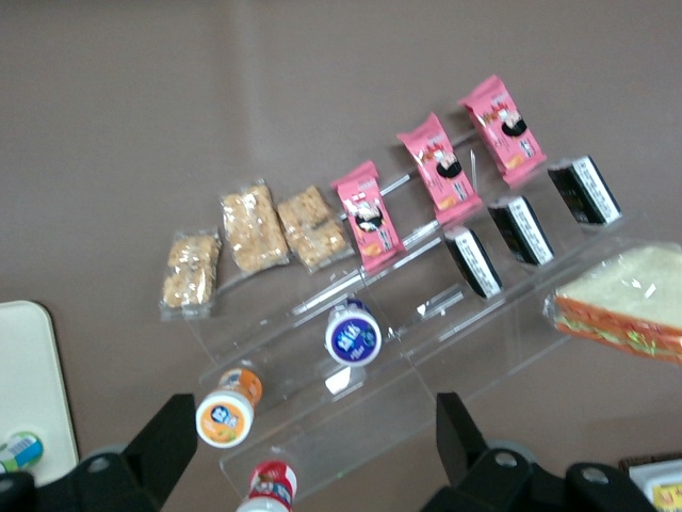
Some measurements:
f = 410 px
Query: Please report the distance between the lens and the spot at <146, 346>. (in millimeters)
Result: ~572 mm.
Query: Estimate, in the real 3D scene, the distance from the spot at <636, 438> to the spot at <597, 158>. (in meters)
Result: ~0.410 m.
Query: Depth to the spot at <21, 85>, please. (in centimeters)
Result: ~54.4 cm.
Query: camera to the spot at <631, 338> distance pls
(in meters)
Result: ~0.357 m.
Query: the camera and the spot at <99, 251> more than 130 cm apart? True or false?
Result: False.
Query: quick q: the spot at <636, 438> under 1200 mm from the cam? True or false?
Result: True.
